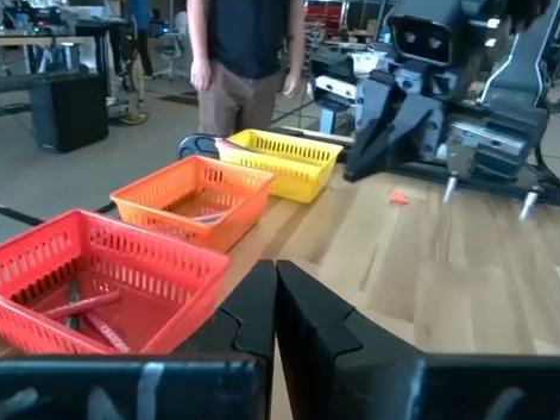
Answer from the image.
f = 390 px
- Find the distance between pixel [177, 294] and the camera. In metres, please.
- Approximately 0.299 m.
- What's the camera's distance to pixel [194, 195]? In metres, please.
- I'd say 0.476 m.
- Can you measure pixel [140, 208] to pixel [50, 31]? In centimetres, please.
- ~388.3 cm
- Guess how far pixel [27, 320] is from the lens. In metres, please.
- Somewhere near 0.204 m.
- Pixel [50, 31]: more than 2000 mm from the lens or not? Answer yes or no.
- yes
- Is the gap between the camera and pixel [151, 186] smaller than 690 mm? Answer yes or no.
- yes
